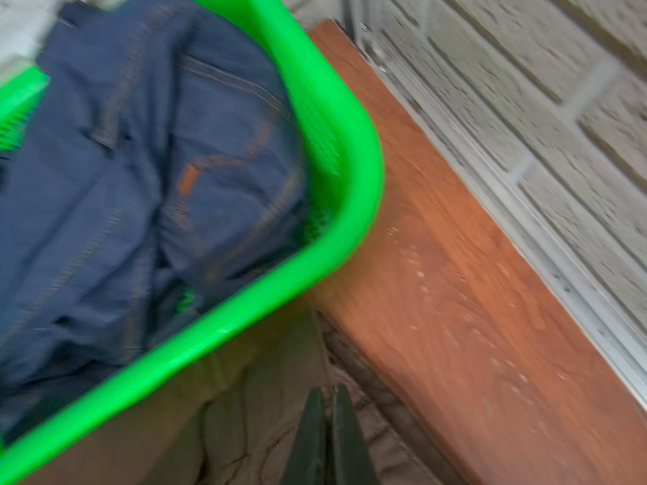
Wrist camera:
Where along the depth axis is the spot at pixel (x=280, y=158), counting from the camera (mm)? No need to be exact. Reply in plain English. Answer: The spot at pixel (x=280, y=158) lies at roughly 214 mm from the camera.
Where along the depth axis is the spot at pixel (x=421, y=146), counting from the camera (mm)? No need to be exact. Reply in plain English. Answer: The spot at pixel (x=421, y=146) lies at roughly 254 mm from the camera.
Where along the depth axis is the spot at pixel (x=510, y=272), counting from the camera (mm)? No need to be exact. Reply in plain English. Answer: The spot at pixel (x=510, y=272) lies at roughly 214 mm from the camera.
Where along the depth axis is the spot at pixel (x=563, y=105), counting from the camera (mm)? No need to be exact. Reply in plain English. Answer: The spot at pixel (x=563, y=105) lies at roughly 177 mm from the camera.
Where along the depth axis is the spot at pixel (x=551, y=312), counting from the camera (mm)? No need to be exact. Reply in plain English. Answer: The spot at pixel (x=551, y=312) lies at roughly 202 mm from the camera.
Where along the depth axis is the spot at pixel (x=348, y=240), counting from the camera (mm)? No need to be exact. Reply in plain English. Answer: The spot at pixel (x=348, y=240) lies at roughly 149 mm from the camera.
Where along the depth axis is the spot at pixel (x=5, y=23), counting from the camera (mm)? No need to be exact. Reply in plain English. Answer: The estimated depth of the spot at pixel (x=5, y=23) from the camera is 224 mm.
If you stretched a string from the spot at pixel (x=280, y=158) straight to the spot at pixel (x=348, y=240), how long would it be (mm)? No need to be exact. Reply in plain English. Answer: Measured in 3D, the distance from the spot at pixel (x=280, y=158) to the spot at pixel (x=348, y=240) is 98 mm.
